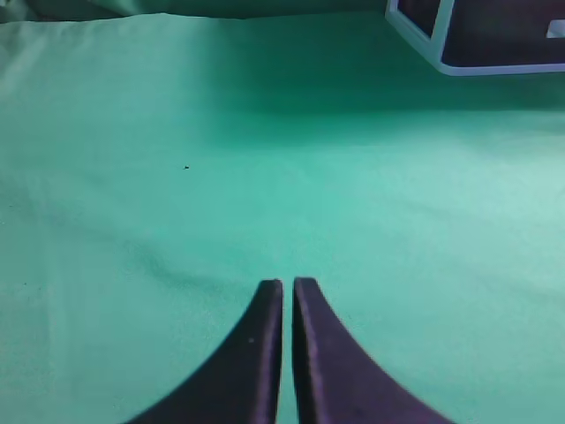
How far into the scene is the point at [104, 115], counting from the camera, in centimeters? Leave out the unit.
44.4
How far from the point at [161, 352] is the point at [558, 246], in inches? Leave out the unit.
11.0
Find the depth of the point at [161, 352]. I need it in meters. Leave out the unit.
0.245
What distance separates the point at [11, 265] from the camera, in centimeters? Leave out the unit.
29.1
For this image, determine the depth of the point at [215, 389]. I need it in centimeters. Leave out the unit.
6.9
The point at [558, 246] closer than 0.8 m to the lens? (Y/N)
Y
